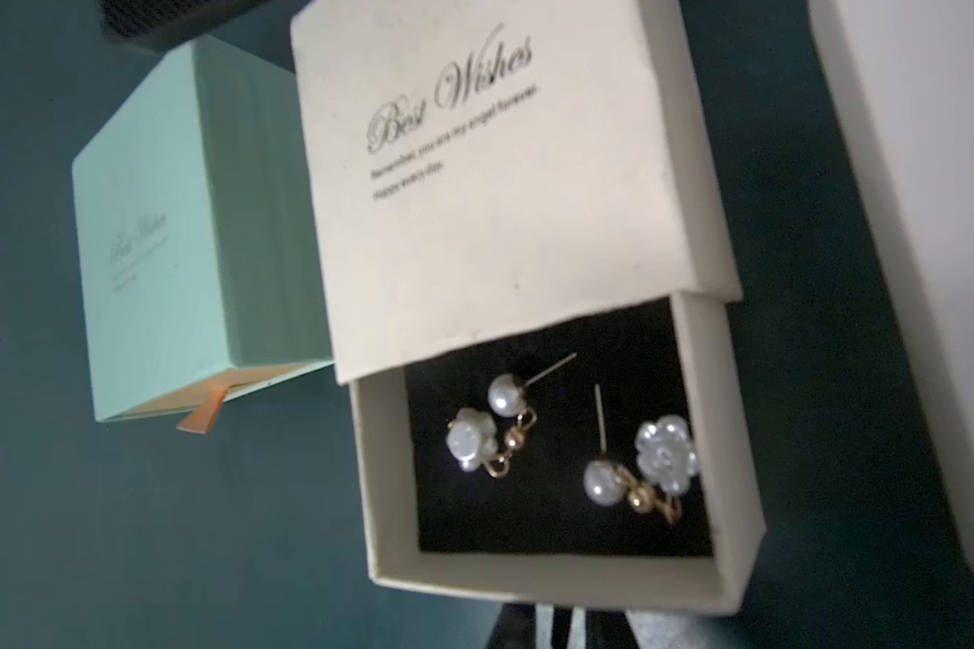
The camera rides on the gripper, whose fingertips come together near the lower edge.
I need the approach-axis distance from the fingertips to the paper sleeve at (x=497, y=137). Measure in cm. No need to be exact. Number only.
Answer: 3
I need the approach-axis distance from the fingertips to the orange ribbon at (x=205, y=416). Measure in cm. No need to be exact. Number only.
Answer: 7
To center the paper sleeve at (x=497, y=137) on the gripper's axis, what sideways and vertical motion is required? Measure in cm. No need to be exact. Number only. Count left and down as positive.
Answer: [1, -8]
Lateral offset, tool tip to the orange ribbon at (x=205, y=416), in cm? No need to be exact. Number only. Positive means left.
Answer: 12
